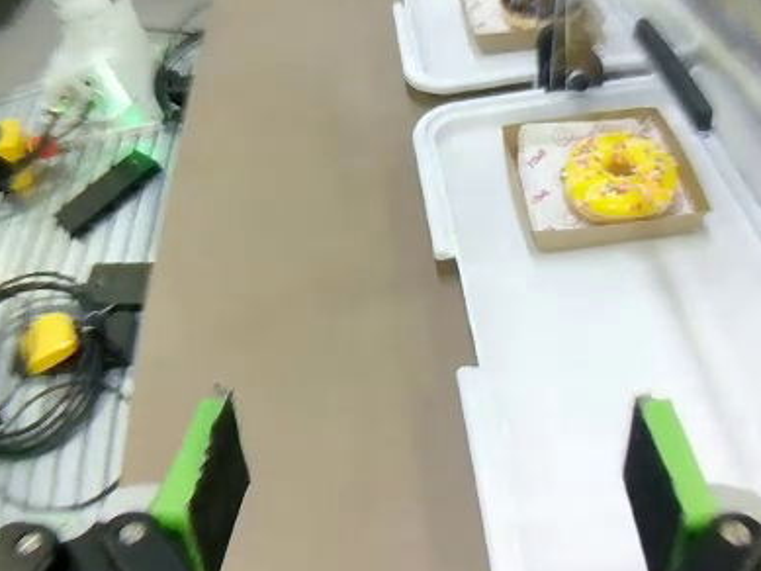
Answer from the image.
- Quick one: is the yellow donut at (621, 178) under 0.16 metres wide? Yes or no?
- yes
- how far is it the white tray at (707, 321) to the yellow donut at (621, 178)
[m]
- 0.130 metres
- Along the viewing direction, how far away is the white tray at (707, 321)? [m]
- 0.462 metres
